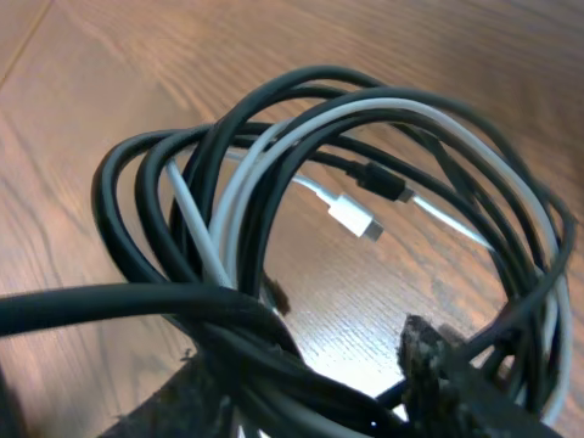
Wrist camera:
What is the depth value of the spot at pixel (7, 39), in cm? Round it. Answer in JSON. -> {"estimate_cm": 67}
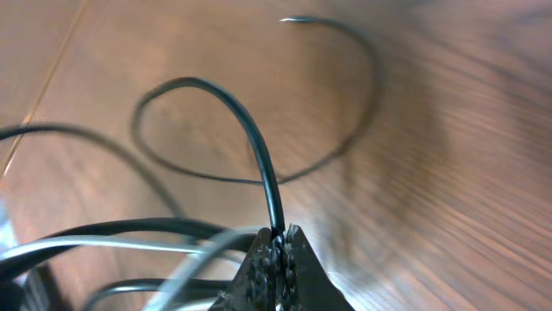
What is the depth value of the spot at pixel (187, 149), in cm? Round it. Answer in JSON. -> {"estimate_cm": 41}
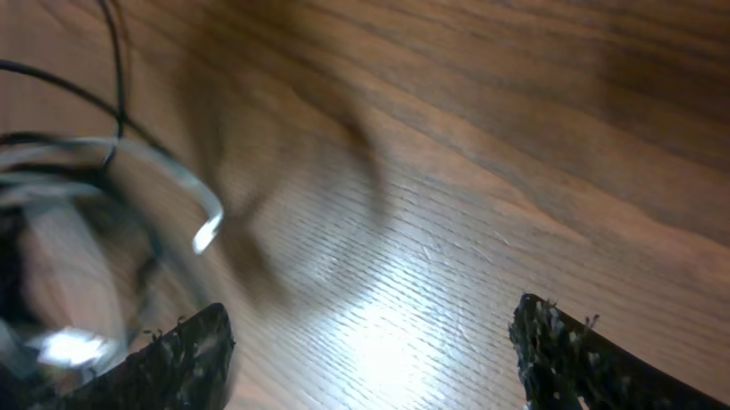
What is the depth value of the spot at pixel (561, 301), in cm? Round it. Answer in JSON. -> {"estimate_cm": 17}
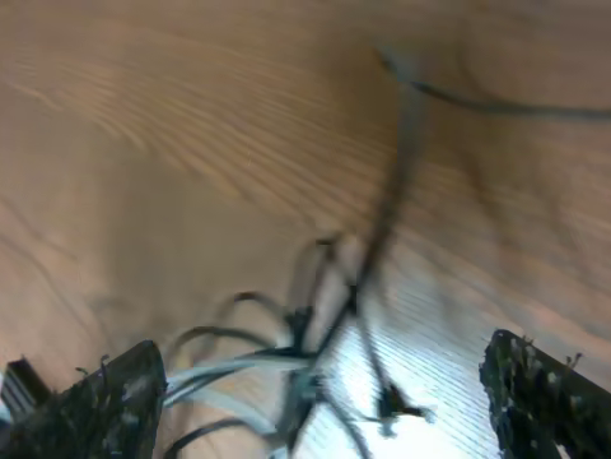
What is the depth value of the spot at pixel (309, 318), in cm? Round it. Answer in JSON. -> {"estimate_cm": 37}
